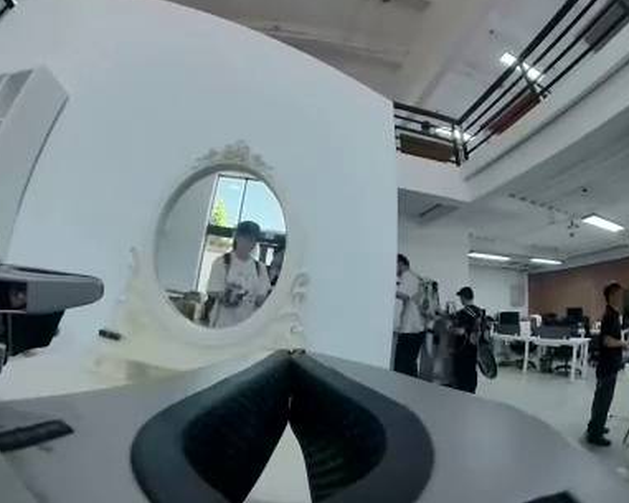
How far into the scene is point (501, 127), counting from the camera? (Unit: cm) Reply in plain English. I'd estimate 245 cm.
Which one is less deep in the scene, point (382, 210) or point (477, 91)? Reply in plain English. The nearer one is point (382, 210).
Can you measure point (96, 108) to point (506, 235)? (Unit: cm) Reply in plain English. ~577 cm
